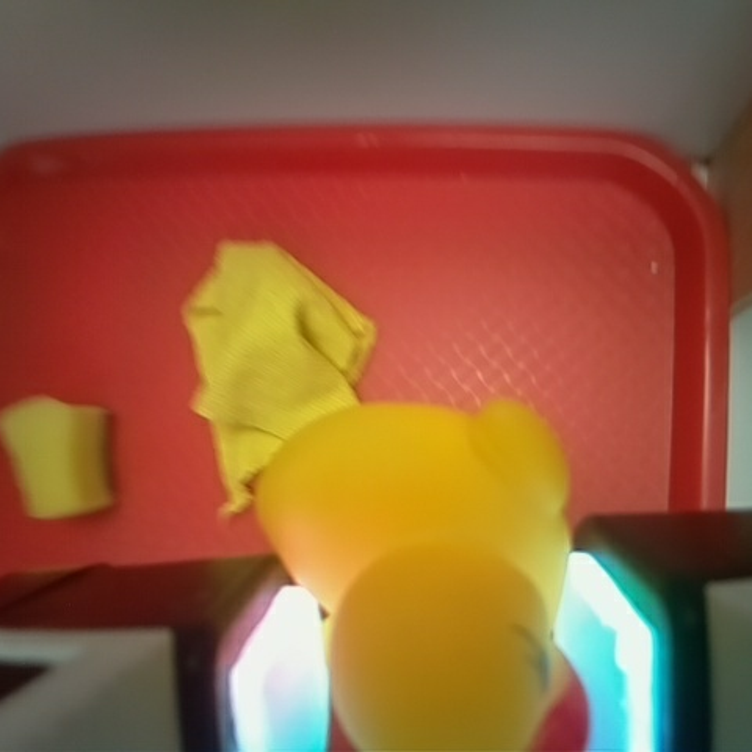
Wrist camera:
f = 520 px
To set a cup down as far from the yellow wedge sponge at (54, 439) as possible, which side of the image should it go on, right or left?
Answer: Right.
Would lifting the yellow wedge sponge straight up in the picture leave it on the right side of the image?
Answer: No.
